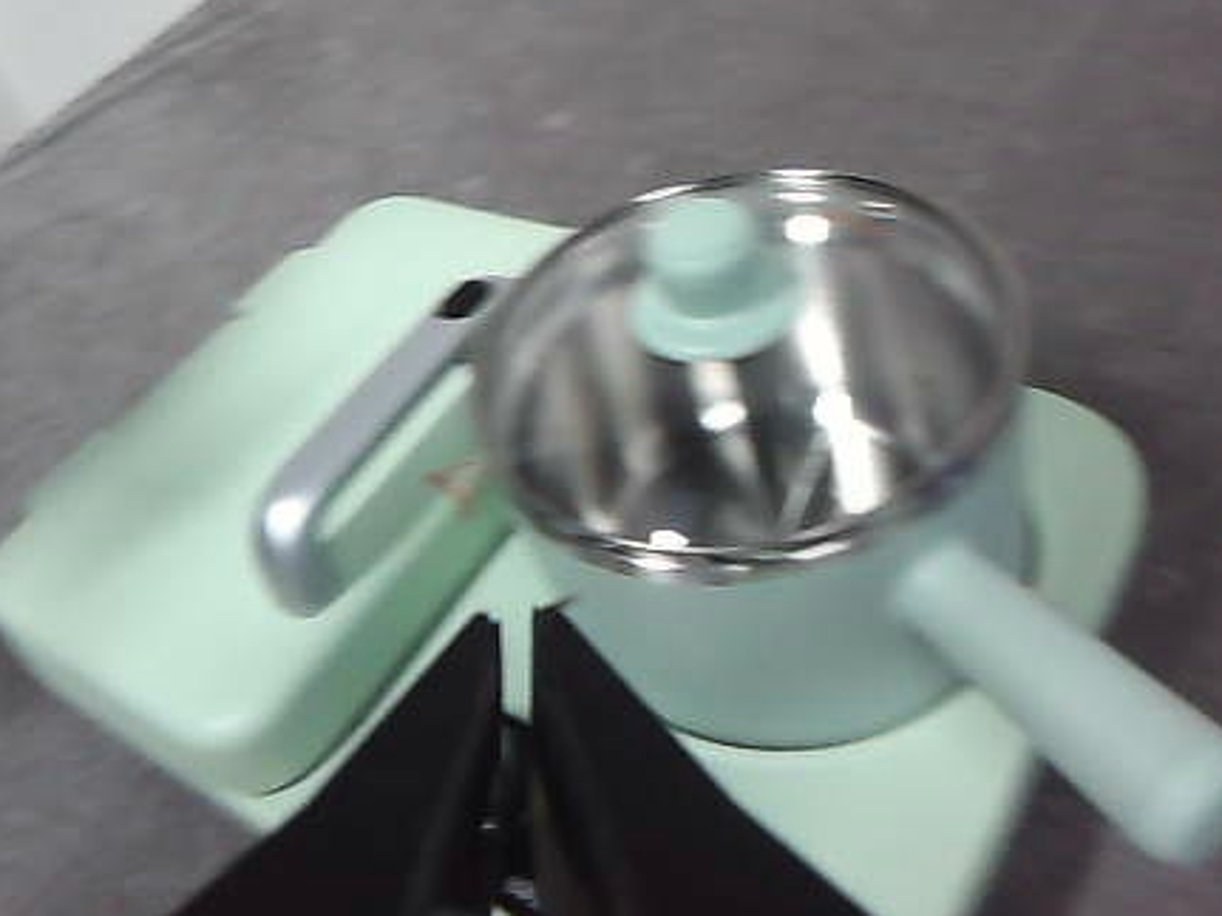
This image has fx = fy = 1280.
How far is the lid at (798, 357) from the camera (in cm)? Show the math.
True size ≈ 15.2 cm
Opposite edges: (486, 442), (1020, 297)
Apparent size = √((1020 - 486)² + (442 - 297)²) = 553 px
Distance = focal length · true size / apparent size = 1280 · 15.2 / 553 = 35.2 cm
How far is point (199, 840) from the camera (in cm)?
46.9
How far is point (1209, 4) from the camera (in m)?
0.659
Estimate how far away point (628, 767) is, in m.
0.090
